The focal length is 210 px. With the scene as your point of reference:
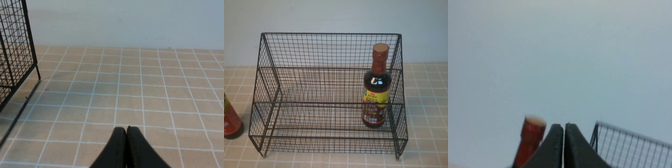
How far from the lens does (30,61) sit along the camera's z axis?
1.496 feet

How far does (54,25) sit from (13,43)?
4.94 inches

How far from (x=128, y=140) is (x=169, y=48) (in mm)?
541

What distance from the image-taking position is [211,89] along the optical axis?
43.8cm

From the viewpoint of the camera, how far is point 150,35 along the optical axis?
1.894 ft

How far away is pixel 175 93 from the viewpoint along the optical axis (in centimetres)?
42.5

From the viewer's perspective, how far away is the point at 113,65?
0.52 m

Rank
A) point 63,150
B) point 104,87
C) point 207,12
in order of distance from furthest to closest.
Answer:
point 207,12 → point 104,87 → point 63,150

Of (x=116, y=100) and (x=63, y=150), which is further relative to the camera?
(x=116, y=100)

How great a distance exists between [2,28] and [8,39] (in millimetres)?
68

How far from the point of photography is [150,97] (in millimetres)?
414

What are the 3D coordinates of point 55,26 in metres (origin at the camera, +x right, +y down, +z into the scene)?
(-0.151, -0.154, 0.576)

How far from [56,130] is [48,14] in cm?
34.1

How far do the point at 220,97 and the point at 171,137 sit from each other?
0.520 ft

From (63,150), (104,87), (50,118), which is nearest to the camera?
(63,150)

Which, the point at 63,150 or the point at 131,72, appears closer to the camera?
the point at 63,150

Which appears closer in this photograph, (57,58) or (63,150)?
(63,150)

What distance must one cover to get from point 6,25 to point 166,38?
0.43m

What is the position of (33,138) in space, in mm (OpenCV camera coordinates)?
(-120, 84, 329)

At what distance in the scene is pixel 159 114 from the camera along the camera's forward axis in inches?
14.76

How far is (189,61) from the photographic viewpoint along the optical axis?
0.54 metres

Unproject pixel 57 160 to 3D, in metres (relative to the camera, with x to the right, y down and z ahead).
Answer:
(-0.077, 0.107, 0.298)

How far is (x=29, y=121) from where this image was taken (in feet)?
1.18
